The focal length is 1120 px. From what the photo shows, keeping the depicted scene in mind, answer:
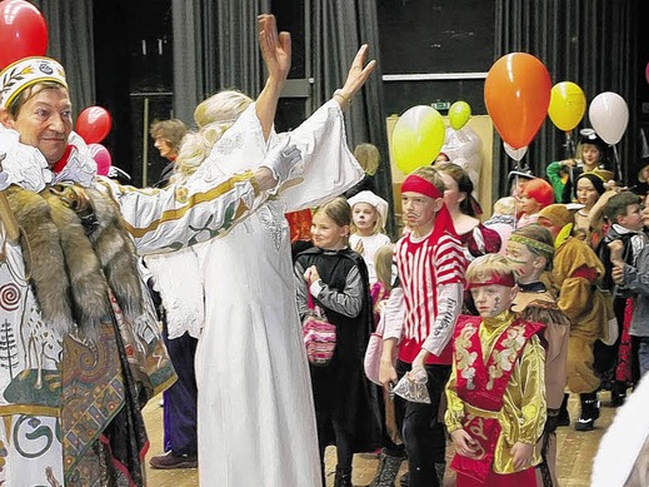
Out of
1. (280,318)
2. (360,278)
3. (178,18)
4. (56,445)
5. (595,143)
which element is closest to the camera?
(56,445)

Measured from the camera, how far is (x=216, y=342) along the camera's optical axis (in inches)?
135

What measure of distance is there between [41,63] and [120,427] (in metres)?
0.91

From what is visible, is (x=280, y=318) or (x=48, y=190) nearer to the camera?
(x=48, y=190)

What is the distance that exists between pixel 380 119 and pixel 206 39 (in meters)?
1.78

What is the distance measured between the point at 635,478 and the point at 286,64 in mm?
2373

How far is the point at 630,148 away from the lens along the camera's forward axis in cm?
1169

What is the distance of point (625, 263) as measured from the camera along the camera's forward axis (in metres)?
5.41

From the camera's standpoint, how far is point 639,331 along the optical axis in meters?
5.23

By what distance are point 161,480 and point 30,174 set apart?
2745 mm

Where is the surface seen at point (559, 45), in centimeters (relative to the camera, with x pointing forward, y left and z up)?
(1072, -224, 188)

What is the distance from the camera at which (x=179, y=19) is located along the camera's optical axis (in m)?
10.0

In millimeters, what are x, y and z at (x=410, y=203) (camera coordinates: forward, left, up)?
(4124, -317, 147)

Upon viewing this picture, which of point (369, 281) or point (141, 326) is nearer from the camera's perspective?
point (141, 326)

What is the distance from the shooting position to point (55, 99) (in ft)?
8.80

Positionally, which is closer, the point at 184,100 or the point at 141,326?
the point at 141,326

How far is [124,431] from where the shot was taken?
2.71 metres

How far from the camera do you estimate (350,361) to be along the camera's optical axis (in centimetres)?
461

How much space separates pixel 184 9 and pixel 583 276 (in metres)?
5.63

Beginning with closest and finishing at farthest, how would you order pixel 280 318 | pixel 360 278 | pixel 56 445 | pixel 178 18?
pixel 56 445, pixel 280 318, pixel 360 278, pixel 178 18

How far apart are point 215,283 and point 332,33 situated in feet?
21.8

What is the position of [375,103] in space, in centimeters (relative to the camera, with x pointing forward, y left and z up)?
(955, -44, 119)

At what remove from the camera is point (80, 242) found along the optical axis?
2.59m
